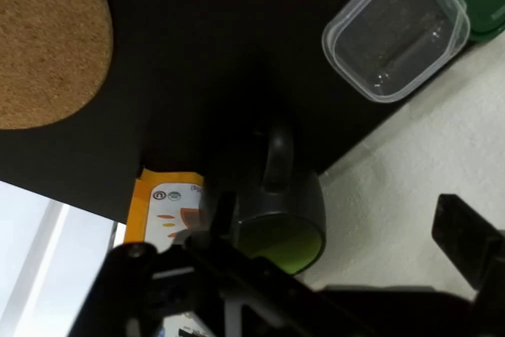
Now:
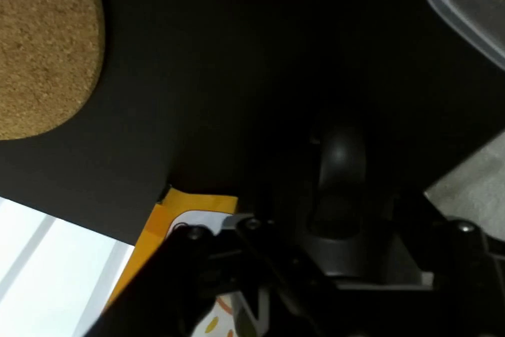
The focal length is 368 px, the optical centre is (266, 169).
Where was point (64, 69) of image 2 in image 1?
[76, 79]
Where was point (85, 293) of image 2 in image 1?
[14, 274]
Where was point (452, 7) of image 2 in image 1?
[339, 61]
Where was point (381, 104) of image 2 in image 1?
[298, 113]
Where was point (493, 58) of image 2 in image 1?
[361, 91]
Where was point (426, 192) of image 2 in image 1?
[326, 172]
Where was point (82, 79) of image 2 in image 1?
[90, 87]
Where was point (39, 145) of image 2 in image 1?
[37, 133]
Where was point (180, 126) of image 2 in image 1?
[157, 122]
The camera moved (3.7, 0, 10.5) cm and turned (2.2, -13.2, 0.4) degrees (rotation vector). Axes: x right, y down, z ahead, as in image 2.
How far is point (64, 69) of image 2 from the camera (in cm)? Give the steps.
Same point in image 1: (76, 79)
Lens distortion: small
Without the rotation = (76, 79) rotated by (-2.2, 13.2, -0.4) degrees = (174, 102)
Shift in x = 174 - 64 = 110 px
Pixels from centre = 174 - 266 = -92 px
Depth = (focal length · move right - pixels from centre · move ahead) / shift = (368 · 3.7 - (-92) · 10.5) / 110 = (1361.6 - (-966)) / 110 = 2327.6 / 110 = 21.2 cm
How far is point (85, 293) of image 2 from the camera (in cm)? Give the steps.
Same point in image 1: (14, 274)
Lens distortion: small
Without the rotation = (14, 274) rotated by (-2.2, 13.2, -0.4) degrees = (122, 278)
Shift in x = 122 - 85 = 37 px
Pixels from centre = 122 - 266 = -144 px
Depth = (focal length · move right - pixels from centre · move ahead) / shift = (368 · 3.7 - (-144) · 10.5) / 37 = (1361.6 - (-1512)) / 37 = 2873.6 / 37 = 77.7 cm
